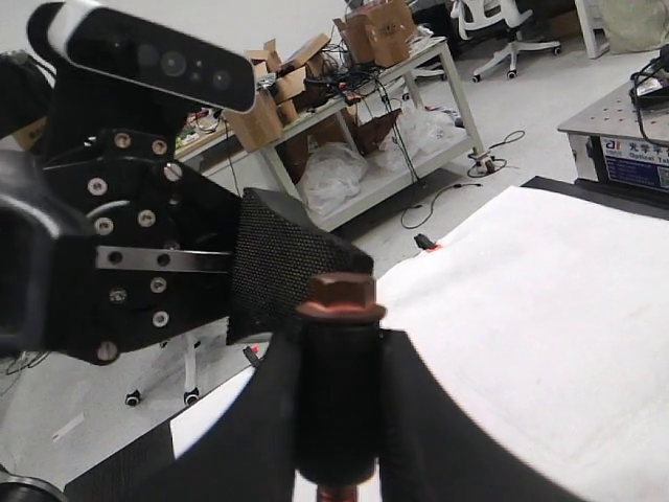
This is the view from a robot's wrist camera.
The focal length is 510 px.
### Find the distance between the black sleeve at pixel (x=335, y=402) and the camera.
around 10.5 cm

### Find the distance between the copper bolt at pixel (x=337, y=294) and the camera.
around 11.0 cm

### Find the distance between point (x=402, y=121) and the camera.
around 283.1 cm

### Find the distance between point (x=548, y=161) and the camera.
around 236.9 cm

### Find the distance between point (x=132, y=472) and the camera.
around 62.3 cm

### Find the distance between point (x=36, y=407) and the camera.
around 266.2 cm

